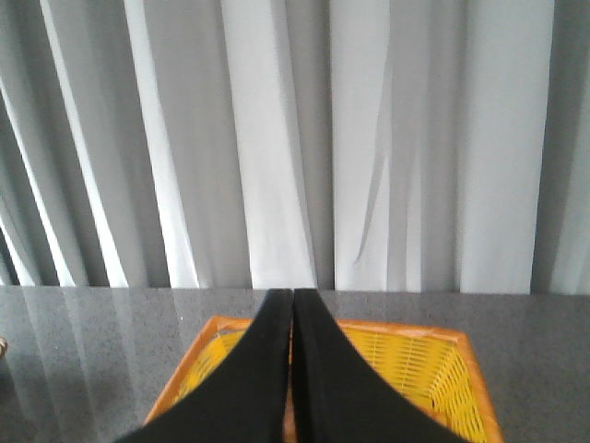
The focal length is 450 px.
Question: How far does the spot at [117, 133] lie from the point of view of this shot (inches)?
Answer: 27.1 in

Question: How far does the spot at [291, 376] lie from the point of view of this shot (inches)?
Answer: 3.9 in

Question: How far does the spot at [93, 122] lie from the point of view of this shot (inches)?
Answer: 25.9 in

